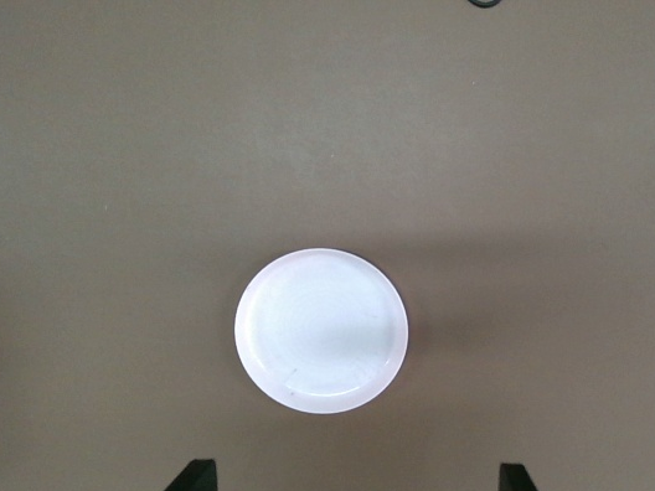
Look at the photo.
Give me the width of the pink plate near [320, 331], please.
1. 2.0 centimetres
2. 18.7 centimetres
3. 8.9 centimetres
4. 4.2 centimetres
2
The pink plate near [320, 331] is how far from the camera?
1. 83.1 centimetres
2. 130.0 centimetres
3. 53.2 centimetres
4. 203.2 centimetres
3
